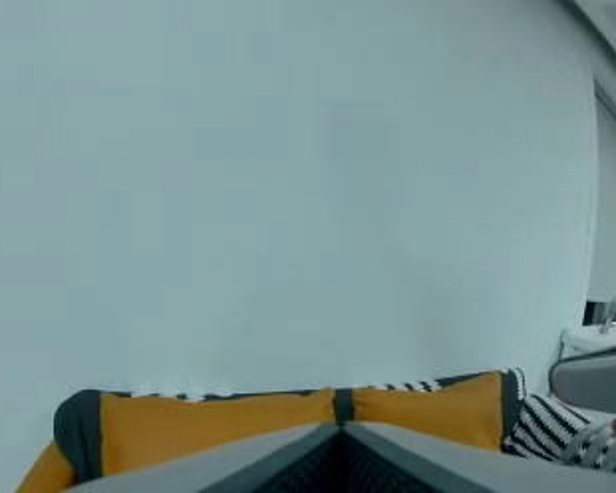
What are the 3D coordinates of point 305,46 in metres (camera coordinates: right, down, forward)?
(-0.020, -0.573, 0.798)

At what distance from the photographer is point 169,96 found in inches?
27.69

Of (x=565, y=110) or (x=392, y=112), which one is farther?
(x=565, y=110)

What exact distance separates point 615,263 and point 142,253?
309.2 cm

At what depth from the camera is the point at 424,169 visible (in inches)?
35.76

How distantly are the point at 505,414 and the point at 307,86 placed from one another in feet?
4.422

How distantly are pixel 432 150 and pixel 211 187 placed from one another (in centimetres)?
68.2

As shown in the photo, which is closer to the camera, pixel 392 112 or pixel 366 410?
pixel 366 410

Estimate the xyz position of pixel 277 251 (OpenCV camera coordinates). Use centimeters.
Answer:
(-8.0, 1.2, 77.7)

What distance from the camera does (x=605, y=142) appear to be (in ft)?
5.383

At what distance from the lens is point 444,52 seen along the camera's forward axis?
36.92 inches

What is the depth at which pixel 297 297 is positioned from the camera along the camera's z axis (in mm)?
790

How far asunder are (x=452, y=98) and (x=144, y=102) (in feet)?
3.112

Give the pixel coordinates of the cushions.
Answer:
[213, 432]

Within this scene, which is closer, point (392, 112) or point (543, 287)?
point (392, 112)

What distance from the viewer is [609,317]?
1.319m

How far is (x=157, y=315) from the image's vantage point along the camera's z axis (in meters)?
0.693

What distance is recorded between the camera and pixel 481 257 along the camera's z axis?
98.4cm
